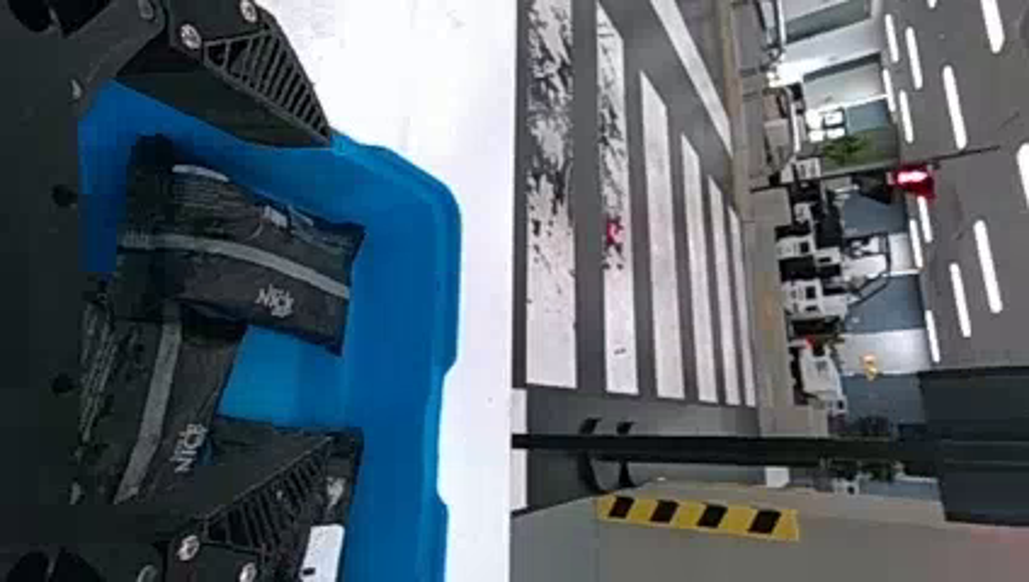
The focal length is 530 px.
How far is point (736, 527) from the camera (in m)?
2.012
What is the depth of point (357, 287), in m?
0.359
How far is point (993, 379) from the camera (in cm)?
119.7
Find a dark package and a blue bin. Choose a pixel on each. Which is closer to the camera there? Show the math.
Dark package: pixel (226, 253), depth ≈ 25.3 cm
Blue bin: pixel (297, 386), depth ≈ 31.9 cm
Compare the depths: 25.3 < 31.9
Closer: dark package
